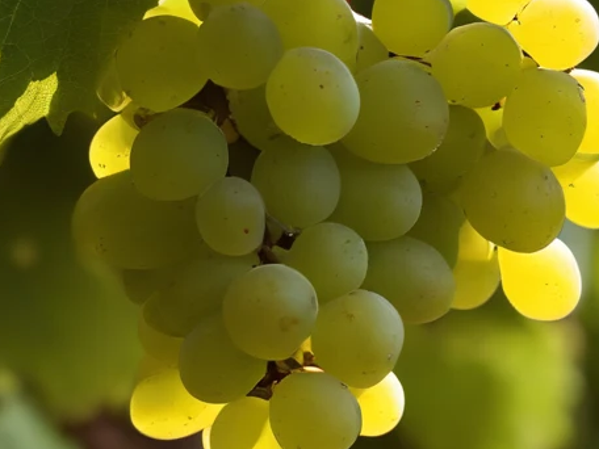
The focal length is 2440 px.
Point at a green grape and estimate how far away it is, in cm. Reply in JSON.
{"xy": [133, 226], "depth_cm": 48.4}
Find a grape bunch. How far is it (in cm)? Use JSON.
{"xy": [329, 226], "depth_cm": 47.4}
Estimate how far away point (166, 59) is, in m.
0.474
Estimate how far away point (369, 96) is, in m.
0.478
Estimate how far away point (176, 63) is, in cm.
47.4
